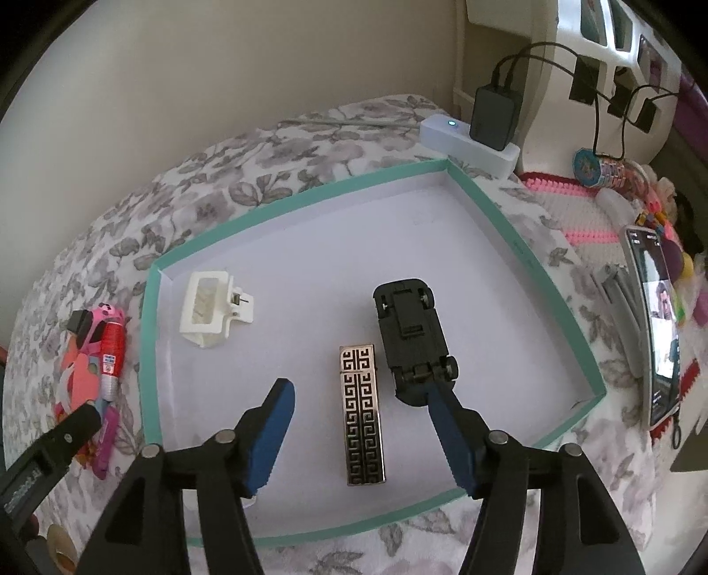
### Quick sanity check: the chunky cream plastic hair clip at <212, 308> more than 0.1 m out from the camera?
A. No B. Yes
B

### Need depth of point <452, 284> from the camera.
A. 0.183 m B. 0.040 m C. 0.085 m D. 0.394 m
A

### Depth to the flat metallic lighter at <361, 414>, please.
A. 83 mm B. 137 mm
B

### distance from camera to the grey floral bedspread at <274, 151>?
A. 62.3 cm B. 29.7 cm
B

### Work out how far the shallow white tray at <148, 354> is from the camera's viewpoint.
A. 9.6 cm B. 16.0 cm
B

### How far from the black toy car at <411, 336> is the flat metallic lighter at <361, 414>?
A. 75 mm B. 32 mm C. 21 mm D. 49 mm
D

